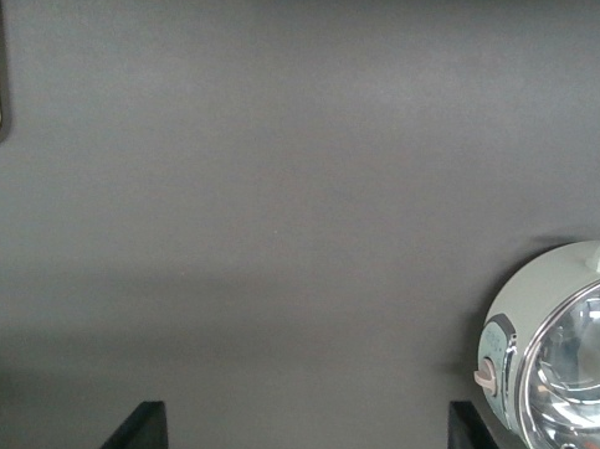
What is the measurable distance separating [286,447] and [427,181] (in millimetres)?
381

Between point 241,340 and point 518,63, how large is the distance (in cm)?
45.0

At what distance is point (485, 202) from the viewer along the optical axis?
1.771 feet

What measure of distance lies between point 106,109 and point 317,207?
0.863 feet

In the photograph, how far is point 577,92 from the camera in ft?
1.68

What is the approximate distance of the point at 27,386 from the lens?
0.63 m

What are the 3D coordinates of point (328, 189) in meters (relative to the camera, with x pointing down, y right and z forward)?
(-0.040, 0.033, 0.554)

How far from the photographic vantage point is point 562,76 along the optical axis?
0.51 m

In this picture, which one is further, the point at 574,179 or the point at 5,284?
the point at 5,284

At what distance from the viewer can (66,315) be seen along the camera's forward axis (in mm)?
607

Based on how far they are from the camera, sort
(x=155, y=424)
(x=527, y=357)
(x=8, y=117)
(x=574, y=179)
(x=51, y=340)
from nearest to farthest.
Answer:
(x=155, y=424) → (x=527, y=357) → (x=574, y=179) → (x=8, y=117) → (x=51, y=340)

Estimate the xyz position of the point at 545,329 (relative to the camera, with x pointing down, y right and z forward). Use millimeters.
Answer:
(98, 230, 431)

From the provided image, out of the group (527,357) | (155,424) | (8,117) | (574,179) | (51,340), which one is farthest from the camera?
(51,340)

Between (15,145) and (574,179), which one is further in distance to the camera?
(15,145)

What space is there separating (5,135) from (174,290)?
10.31 inches

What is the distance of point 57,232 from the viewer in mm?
591

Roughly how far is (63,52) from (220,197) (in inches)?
9.20

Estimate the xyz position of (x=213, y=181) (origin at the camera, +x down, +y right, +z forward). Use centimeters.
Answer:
(-4.9, -9.9, 56.4)

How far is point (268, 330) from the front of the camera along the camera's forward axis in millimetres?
587

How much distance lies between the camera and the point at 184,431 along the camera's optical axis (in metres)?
0.62

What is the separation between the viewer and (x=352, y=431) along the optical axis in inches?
23.56

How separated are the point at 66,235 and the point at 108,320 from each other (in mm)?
115

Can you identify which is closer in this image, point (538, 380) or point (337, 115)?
point (538, 380)
